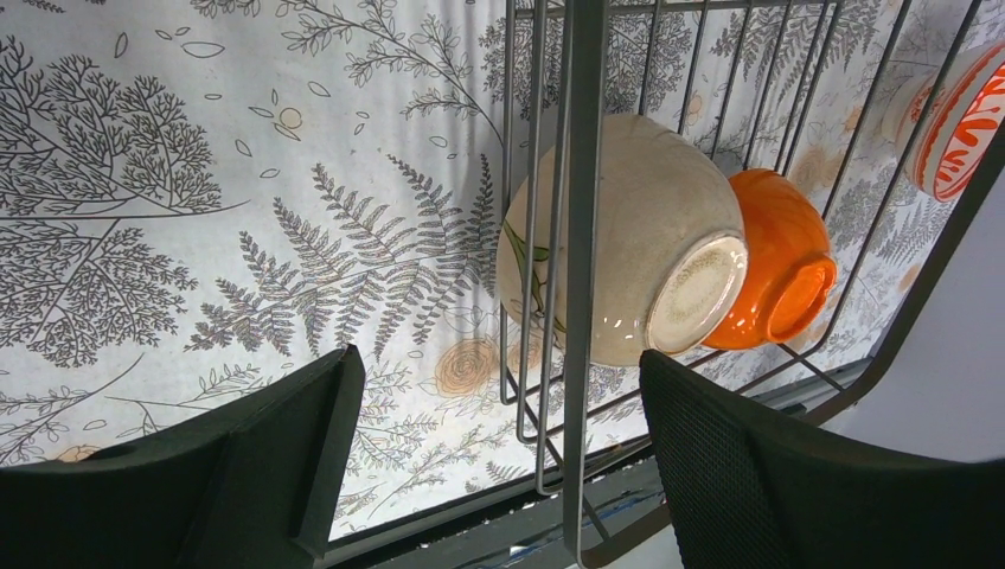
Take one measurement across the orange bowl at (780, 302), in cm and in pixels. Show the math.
Real span: about 9.3 cm
Opposite edges: (764, 343), (790, 182)
Apparent span = sqrt((790 - 764)^2 + (343 - 182)^2) = 163 px
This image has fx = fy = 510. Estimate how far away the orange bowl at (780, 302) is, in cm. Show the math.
Depth = focal length * real span / apparent span = 510 * 9.3 / 163 = 29.1 cm
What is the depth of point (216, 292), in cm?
19.6
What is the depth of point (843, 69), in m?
0.338
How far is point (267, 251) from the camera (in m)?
0.198
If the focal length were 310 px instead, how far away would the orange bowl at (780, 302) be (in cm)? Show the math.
Depth = focal length * real span / apparent span = 310 * 9.3 / 163 = 17.7 cm
